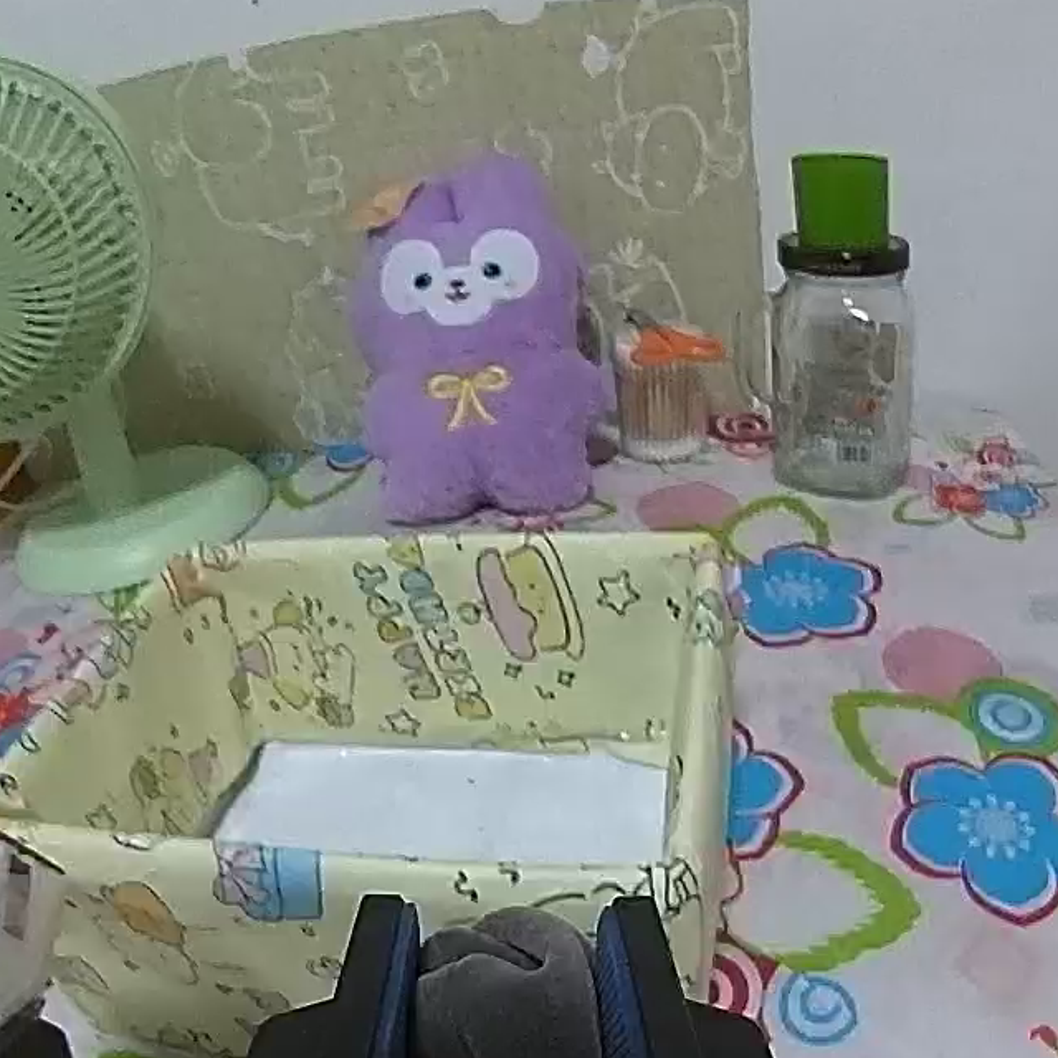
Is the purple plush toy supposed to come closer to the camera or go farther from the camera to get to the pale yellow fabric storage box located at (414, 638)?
closer

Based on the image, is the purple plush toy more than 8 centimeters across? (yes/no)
yes

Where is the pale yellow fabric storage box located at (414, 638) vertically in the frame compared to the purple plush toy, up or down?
down

